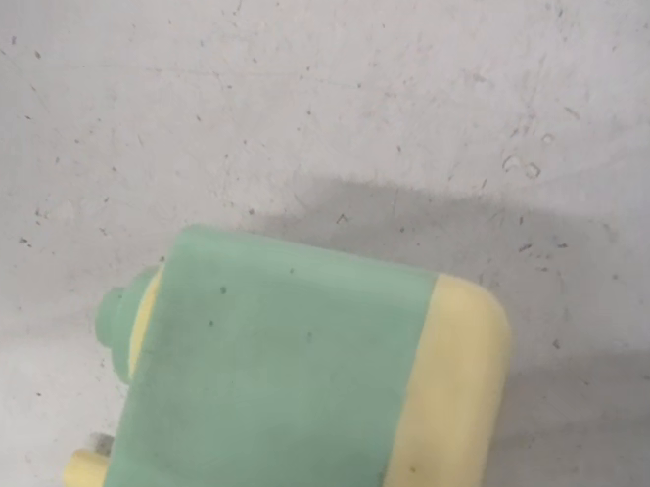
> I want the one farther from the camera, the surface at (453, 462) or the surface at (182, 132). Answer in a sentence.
From the camera's viewpoint, the farther of the surface at (453, 462) and the surface at (182, 132) is the surface at (182, 132).
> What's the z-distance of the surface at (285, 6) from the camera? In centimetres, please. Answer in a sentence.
From the viewpoint of this photo, the surface at (285, 6) is 18.9 cm away.
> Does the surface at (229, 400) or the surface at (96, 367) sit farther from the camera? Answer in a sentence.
Of the pair the surface at (229, 400) and the surface at (96, 367), the one farther out is the surface at (96, 367).
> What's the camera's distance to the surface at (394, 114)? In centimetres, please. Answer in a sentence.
The surface at (394, 114) sits 17.5 cm from the camera.
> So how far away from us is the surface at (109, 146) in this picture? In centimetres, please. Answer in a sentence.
The surface at (109, 146) sits 19.1 cm from the camera.
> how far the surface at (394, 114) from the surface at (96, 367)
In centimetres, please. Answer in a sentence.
Going straight from the surface at (394, 114) to the surface at (96, 367) covers 10.1 cm.
